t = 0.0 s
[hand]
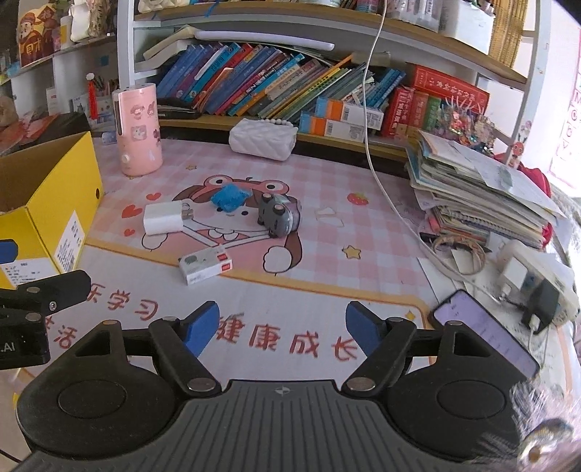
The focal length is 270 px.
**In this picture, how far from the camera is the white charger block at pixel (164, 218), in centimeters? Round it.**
About 32 centimetres from the camera.

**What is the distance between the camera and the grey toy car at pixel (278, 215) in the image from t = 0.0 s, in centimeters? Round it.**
Around 32 centimetres.

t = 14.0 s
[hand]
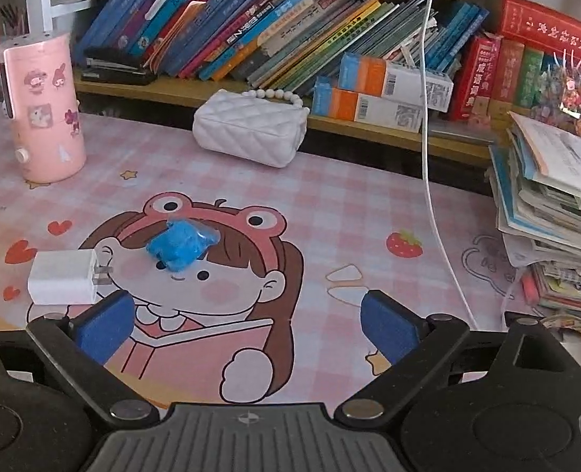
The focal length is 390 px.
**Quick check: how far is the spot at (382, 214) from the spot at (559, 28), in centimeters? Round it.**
It's about 39 centimetres.

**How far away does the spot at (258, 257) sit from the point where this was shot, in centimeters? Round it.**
Estimated at 34 centimetres.

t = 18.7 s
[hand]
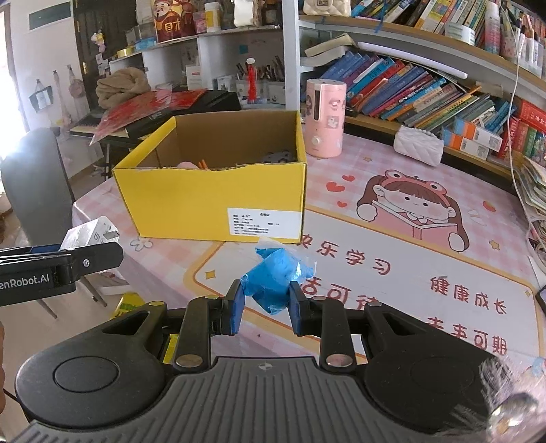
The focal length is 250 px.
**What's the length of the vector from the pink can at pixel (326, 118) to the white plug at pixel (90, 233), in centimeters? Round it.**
It comes to 45 centimetres.

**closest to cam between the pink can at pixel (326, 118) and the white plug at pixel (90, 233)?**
The white plug is closest.

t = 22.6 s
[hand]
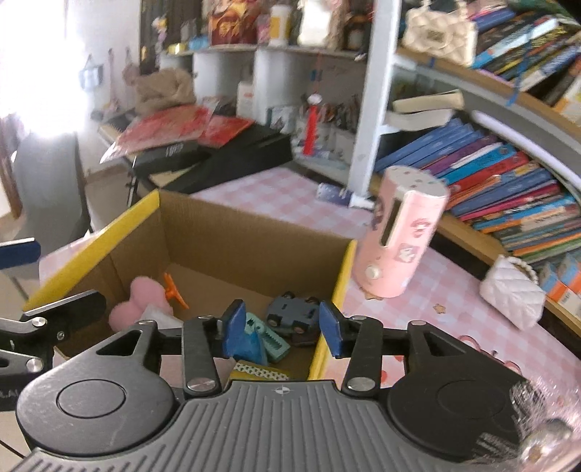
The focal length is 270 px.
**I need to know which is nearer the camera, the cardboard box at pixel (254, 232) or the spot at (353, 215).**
The cardboard box at pixel (254, 232) sits closer.

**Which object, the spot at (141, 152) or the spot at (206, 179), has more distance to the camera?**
My answer is the spot at (141, 152).

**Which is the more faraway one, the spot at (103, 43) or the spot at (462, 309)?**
Farther: the spot at (103, 43)

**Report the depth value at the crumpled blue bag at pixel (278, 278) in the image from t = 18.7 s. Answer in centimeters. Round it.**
Close to 14 centimetres.

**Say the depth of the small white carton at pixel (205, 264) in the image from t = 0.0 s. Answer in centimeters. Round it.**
Maybe 28 centimetres.

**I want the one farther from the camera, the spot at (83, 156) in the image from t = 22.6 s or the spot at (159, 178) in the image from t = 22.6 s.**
The spot at (83, 156) in the image from t = 22.6 s is more distant.

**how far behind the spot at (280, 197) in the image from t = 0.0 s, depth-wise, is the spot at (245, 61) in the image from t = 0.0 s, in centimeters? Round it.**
Estimated 18 centimetres.

